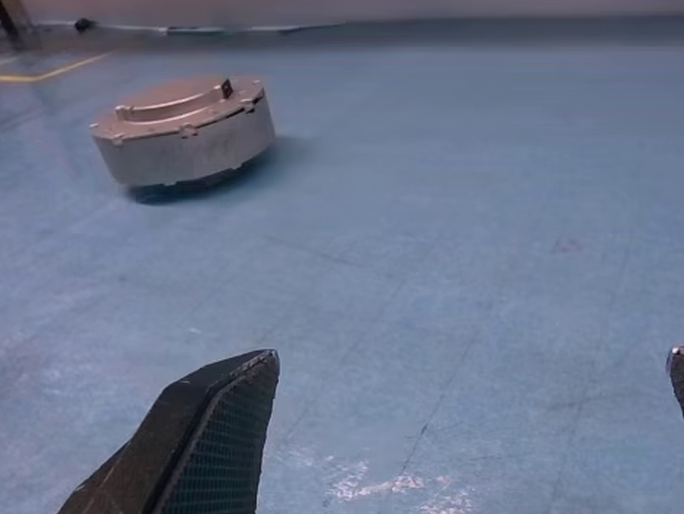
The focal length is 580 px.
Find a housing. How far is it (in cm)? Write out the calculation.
Pixel: (184, 145)
Edge pixels: (101, 153), (268, 108)
Span in pixels = √((268 − 101)² + (153 − 108)²) = 173 px
Actual span ≈ 9.6 cm
Distance = focal length × actual span ÷ span in pixels = 580 × 9.6 ÷ 173 = 32.2 cm
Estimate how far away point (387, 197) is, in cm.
31.3
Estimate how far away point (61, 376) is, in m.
0.229
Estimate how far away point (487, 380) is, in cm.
19.4
